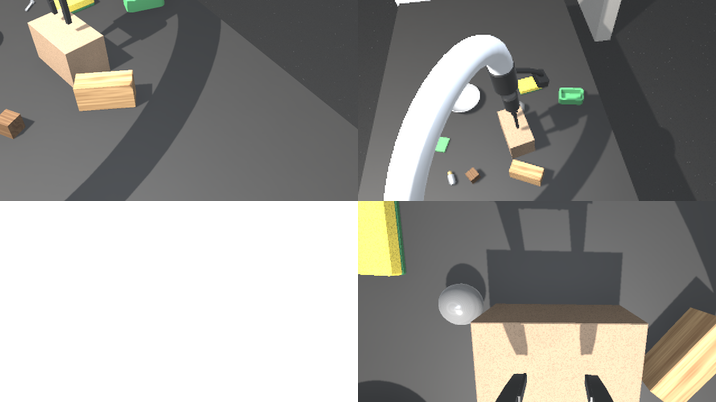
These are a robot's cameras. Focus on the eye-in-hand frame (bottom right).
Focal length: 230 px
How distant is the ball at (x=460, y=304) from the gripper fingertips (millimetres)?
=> 118
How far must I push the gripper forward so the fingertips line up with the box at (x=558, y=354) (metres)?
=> 0.021
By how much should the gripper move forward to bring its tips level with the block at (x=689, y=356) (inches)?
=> 2.1
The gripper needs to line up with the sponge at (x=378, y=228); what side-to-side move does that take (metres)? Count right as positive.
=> -0.164
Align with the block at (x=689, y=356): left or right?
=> right
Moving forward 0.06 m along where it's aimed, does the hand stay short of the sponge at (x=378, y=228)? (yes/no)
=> yes
